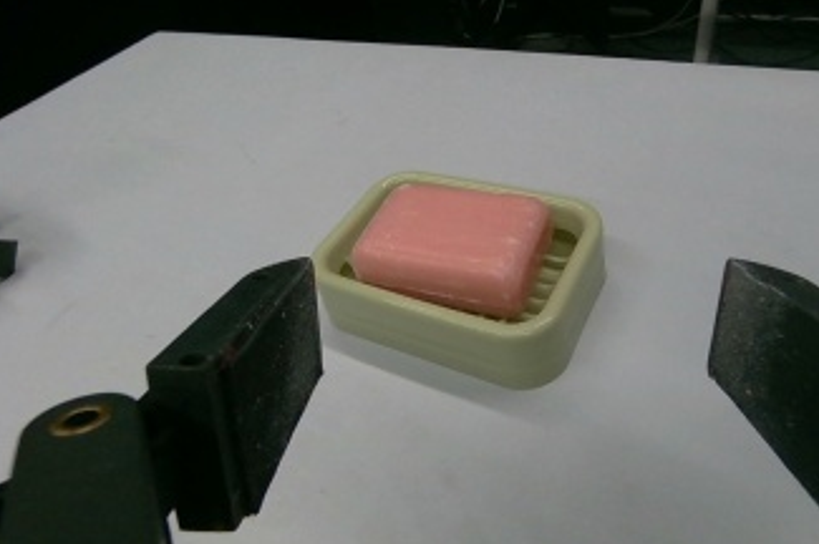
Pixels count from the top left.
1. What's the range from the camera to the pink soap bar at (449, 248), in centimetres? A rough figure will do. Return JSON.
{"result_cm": 22}
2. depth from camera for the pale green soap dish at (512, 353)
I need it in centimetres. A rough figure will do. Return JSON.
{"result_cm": 21}
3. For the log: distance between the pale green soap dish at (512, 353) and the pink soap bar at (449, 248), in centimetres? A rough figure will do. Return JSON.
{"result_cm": 5}
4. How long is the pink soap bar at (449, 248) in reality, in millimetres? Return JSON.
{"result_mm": 74}
